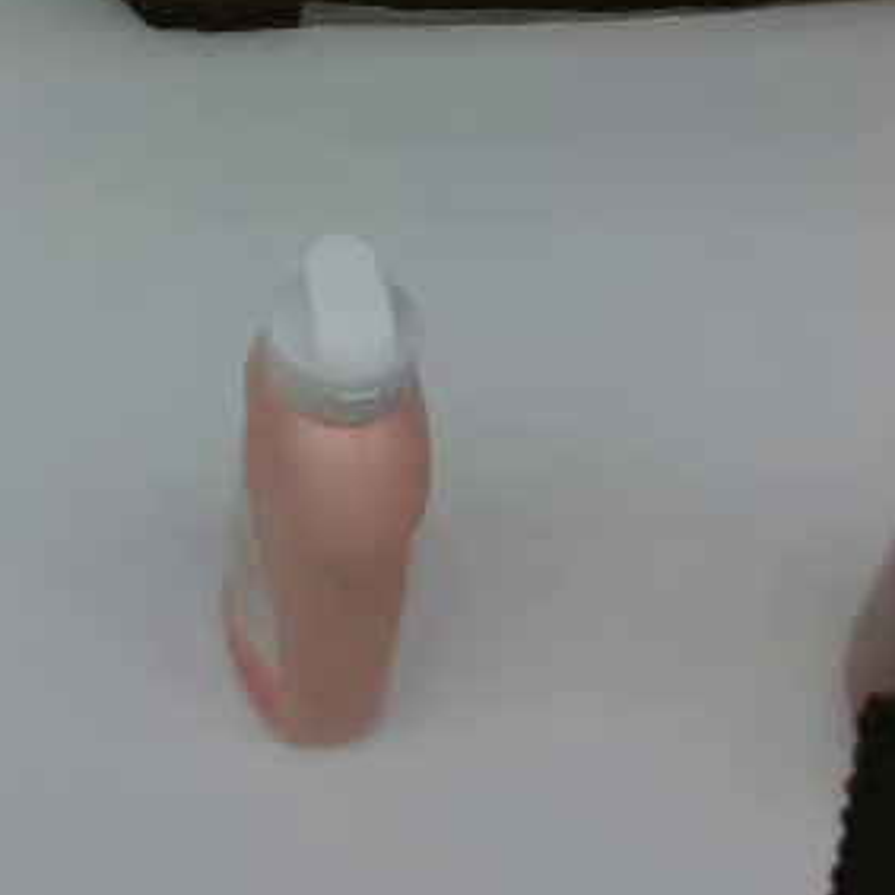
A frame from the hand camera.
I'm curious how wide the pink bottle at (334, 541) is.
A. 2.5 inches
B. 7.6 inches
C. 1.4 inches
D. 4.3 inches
C.
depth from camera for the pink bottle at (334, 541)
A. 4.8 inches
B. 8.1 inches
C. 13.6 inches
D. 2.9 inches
C.
